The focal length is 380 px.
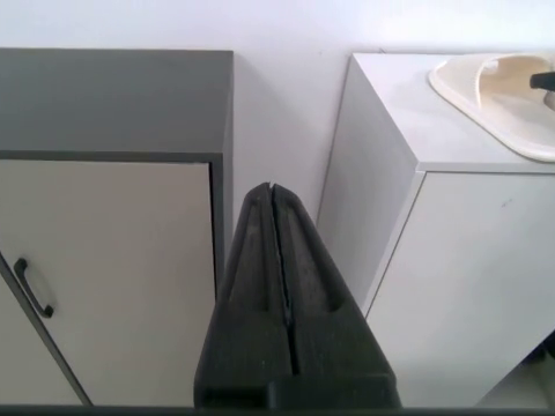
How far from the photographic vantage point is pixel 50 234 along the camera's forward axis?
392mm

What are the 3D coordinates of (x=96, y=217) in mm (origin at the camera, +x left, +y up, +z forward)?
(193, -10, 384)

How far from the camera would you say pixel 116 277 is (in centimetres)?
44.3

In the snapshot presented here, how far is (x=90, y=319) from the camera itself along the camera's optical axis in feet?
1.612

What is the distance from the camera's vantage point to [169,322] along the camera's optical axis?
50.6 cm

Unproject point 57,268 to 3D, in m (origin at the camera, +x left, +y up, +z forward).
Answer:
(0.264, -0.073, 0.426)

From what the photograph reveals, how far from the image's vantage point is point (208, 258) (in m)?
0.437

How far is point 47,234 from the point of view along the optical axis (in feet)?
1.284

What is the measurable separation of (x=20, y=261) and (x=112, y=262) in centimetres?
10.7

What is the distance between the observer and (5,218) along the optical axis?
376 mm

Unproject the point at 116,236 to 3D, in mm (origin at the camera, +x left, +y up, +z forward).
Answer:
(179, -31, 402)

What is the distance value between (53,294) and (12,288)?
52mm

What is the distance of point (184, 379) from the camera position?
616mm

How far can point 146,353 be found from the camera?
1.816ft
